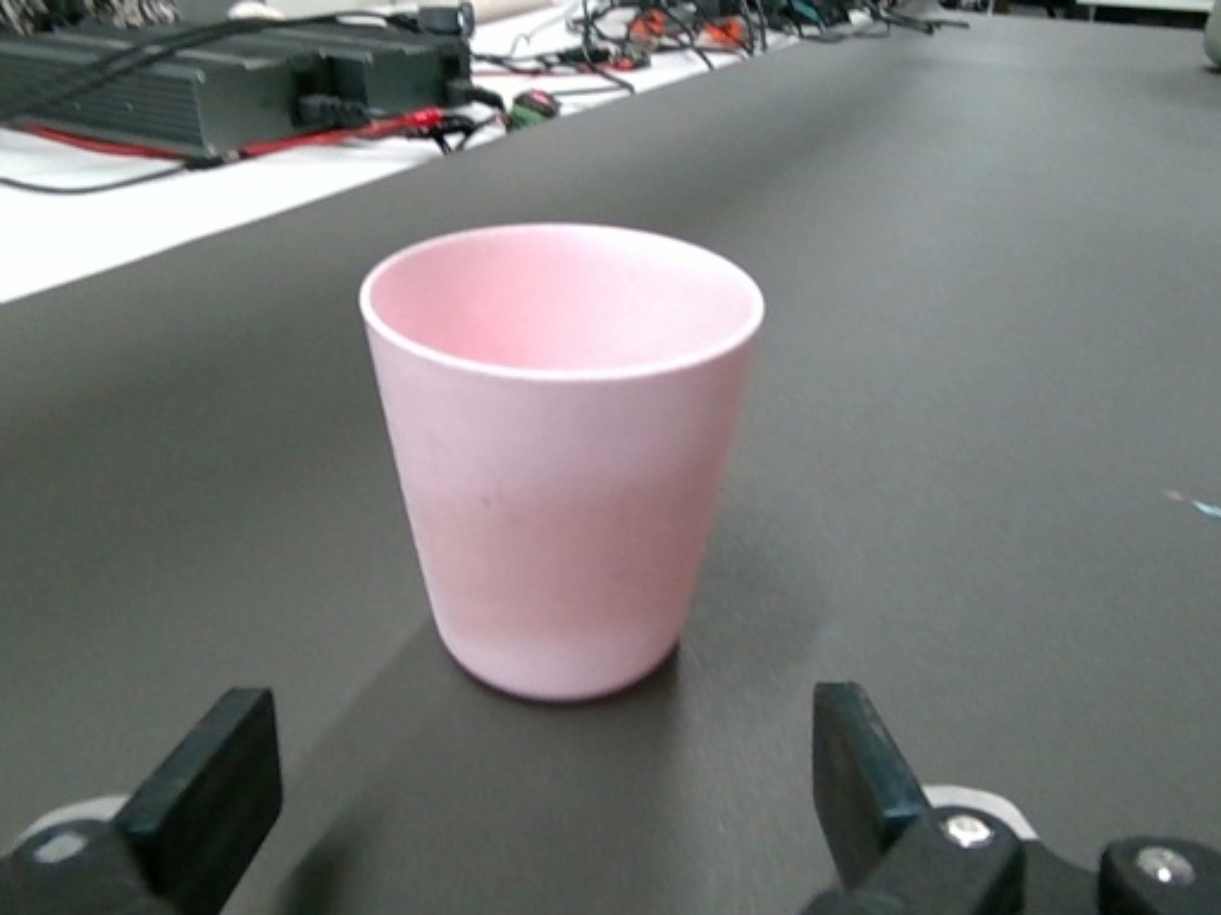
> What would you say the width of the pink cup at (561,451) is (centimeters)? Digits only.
6.5
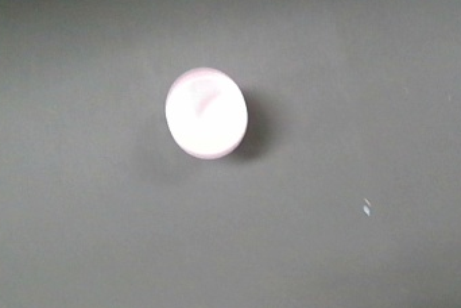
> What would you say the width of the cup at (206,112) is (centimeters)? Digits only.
7.7
